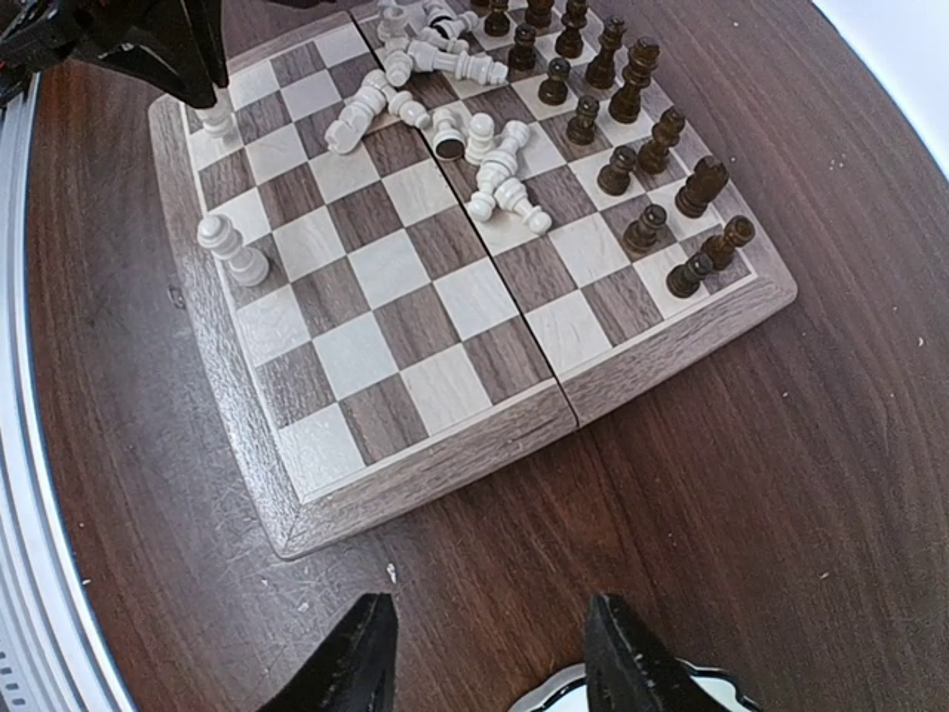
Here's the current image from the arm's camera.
The gripper tips — how far from the cream-white turned pawn seen at (482, 125)?
A) 11.9 inches
B) 8.1 inches
C) 5.5 inches
Answer: B) 8.1 inches
What's the lateral misalignment of the white pawn seen at (218, 238) relative to the jaws?
A) 4.2 inches to the right
B) 4.2 inches to the left
Answer: B) 4.2 inches to the left
Do I correct left or right to get aligned with the board seen at (412, 349)?
A) right
B) left
Answer: B) left
